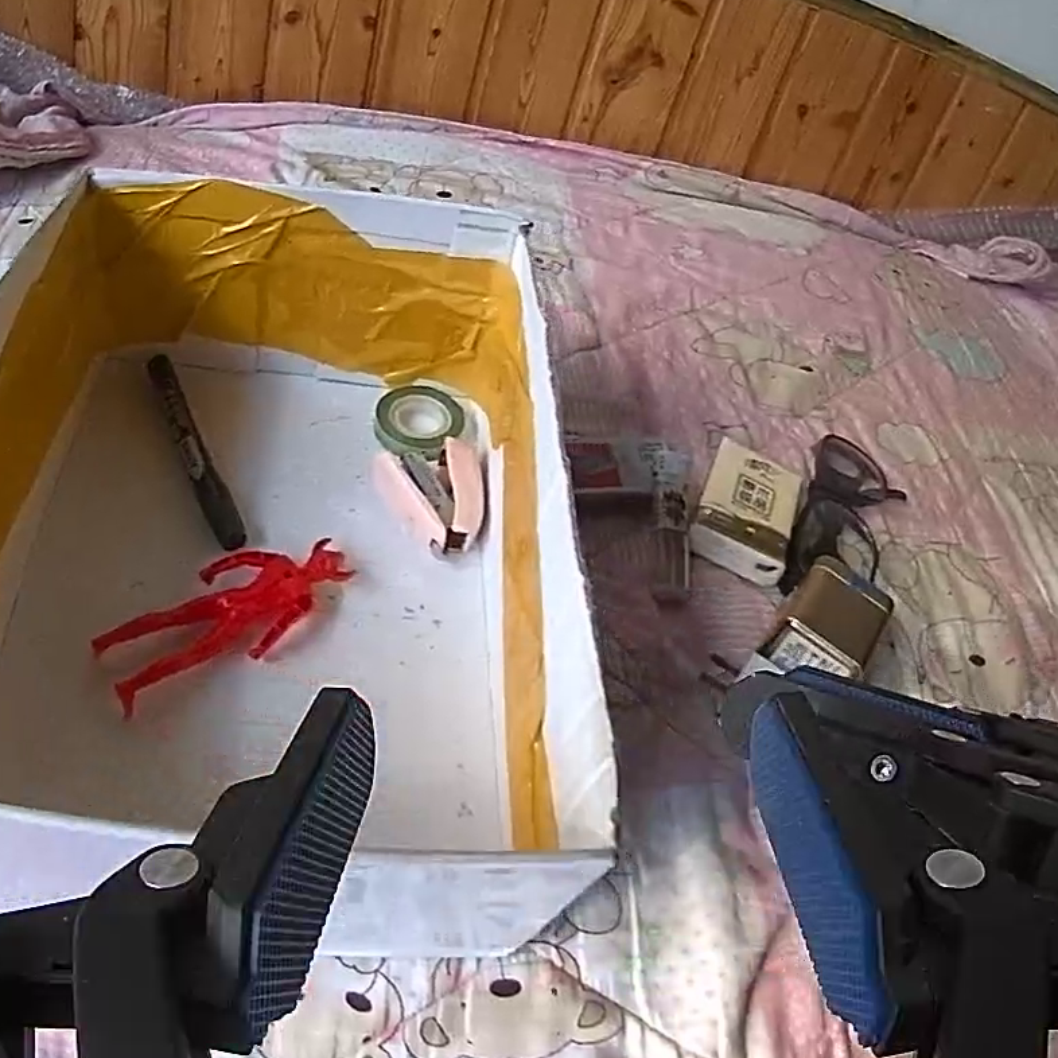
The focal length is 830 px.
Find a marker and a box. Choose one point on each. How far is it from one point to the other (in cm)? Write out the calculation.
Marker: at (221, 510), depth ≈ 36.2 cm
Box: at (751, 498), depth ≈ 43.8 cm
Offset in the image plane ≈ 26.0 cm
Depth offset = 43.8 − 36.2 = 7.6 cm
Distance = √(offset in the image plane² + depth offset²) = √(26.0² + 7.6²) = 27.1 cm
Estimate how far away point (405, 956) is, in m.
0.259
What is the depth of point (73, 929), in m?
0.069
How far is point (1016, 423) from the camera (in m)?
0.632
